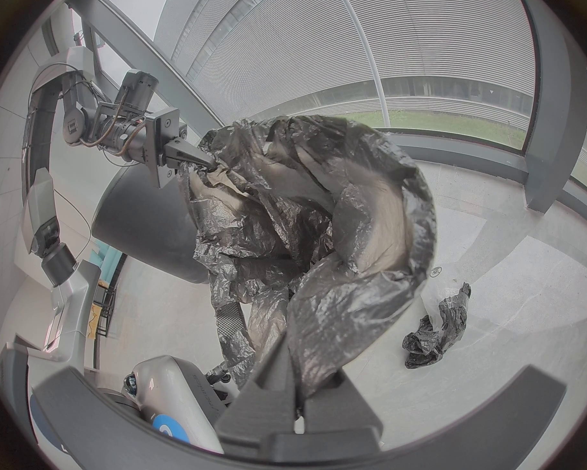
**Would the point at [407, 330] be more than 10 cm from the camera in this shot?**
yes

